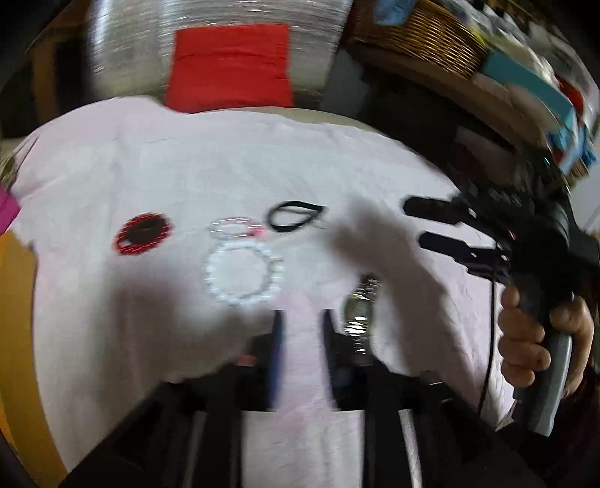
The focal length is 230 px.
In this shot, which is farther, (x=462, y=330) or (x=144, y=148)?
(x=144, y=148)

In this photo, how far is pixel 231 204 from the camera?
244 mm

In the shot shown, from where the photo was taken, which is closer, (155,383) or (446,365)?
(155,383)

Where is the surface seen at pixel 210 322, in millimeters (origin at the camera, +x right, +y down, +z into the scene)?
(-69, 50, 164)

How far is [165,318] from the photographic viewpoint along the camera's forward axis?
0.156 m

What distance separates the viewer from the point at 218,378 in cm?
6.6

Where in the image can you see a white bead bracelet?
(244, 277)

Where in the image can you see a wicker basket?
(423, 33)

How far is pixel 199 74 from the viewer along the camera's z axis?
474 millimetres

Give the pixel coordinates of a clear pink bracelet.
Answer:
[234, 227]

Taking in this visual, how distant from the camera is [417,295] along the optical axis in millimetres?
221

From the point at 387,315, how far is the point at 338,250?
0.082 metres

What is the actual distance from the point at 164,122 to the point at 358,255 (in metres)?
0.458

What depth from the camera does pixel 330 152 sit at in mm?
361

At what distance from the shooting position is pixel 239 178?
275mm

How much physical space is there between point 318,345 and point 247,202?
6.69 inches

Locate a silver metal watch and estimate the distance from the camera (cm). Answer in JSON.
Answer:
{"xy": [359, 313], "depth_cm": 19.4}

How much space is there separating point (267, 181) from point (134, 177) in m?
0.199

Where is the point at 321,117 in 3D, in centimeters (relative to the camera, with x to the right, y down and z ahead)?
(6.0, -38.9, 55.2)

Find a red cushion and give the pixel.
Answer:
[230,63]

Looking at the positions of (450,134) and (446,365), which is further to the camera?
(450,134)

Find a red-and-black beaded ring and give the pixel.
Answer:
(142, 233)

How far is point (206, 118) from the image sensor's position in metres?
0.401
